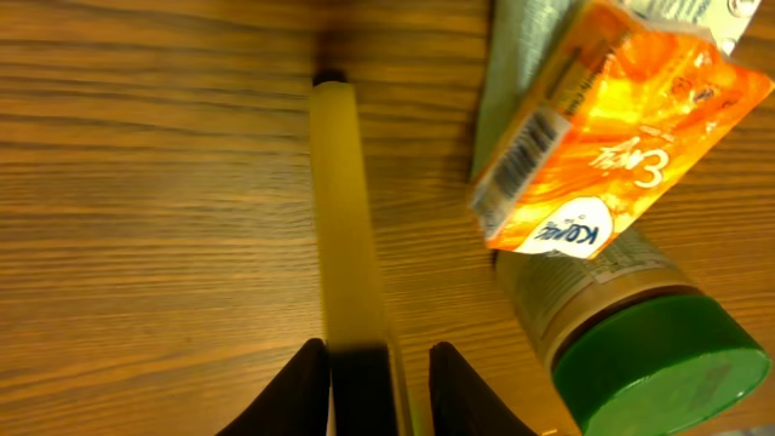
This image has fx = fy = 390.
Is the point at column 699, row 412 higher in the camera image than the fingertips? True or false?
False.
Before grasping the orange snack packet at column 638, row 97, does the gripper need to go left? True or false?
False.
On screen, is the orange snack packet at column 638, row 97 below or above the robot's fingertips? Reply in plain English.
In the photo, the orange snack packet at column 638, row 97 is above the robot's fingertips.
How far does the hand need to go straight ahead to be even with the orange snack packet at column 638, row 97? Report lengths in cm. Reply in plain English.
Looking down the gripper's axis, the fingertips are behind the orange snack packet at column 638, row 97 by 3.1 cm.
